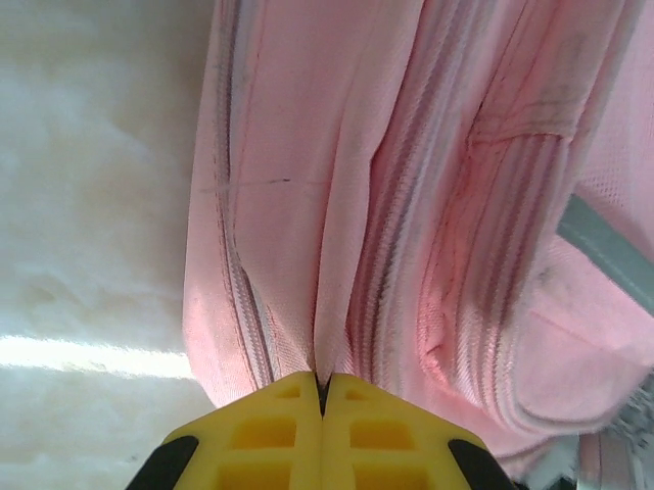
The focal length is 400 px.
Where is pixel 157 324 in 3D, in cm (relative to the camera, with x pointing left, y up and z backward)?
(8.2, -3.8, -20.2)

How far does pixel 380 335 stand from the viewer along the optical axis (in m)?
0.109

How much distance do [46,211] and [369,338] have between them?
5.44 inches

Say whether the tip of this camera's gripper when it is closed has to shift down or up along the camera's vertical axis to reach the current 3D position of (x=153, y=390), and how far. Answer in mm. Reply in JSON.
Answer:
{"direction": "down", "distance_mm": 42}

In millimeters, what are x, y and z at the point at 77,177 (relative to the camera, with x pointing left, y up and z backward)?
(98, 29, -161)

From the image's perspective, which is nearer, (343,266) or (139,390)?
(343,266)

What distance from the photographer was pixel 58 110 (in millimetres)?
150

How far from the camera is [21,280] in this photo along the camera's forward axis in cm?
16.2

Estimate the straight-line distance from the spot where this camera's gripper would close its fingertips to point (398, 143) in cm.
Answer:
6.4

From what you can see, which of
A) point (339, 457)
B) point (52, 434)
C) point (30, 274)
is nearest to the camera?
point (339, 457)

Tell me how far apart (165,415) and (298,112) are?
19.1 cm

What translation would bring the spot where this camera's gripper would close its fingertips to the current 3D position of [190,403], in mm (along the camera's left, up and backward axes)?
(75, -55, -136)

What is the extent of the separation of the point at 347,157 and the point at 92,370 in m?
0.169

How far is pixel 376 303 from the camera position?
0.349 feet

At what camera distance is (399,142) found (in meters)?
0.102

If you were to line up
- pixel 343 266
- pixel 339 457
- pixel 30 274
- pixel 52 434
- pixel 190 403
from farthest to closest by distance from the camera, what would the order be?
pixel 190 403 > pixel 52 434 > pixel 30 274 > pixel 343 266 > pixel 339 457

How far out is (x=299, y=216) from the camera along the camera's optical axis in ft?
0.344

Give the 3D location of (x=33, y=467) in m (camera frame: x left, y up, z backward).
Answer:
(0.137, -0.105, -0.190)

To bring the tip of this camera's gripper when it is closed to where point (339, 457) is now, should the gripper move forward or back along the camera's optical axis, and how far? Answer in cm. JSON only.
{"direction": "back", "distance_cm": 3.5}

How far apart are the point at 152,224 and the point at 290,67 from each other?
10.9 centimetres

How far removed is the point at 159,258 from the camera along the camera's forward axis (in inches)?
7.53

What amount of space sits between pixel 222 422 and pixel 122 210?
13.5 centimetres

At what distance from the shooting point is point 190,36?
0.168 meters

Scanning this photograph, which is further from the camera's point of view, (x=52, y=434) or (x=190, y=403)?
(x=190, y=403)

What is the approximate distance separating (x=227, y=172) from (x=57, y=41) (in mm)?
94

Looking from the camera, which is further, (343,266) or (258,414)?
(343,266)

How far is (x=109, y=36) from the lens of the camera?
0.152 meters
